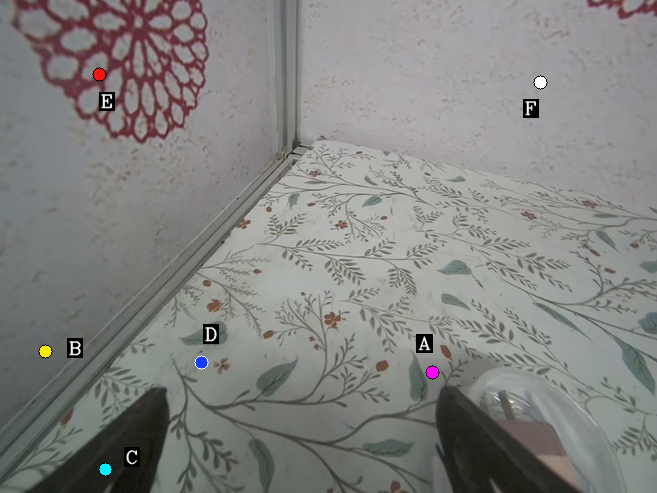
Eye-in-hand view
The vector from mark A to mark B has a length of 29.0 cm.
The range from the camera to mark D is 19.0 cm.
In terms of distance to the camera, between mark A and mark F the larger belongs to mark F.
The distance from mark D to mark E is 21.3 cm.
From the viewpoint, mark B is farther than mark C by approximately 14.3 cm.
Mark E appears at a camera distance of 19.6 cm.
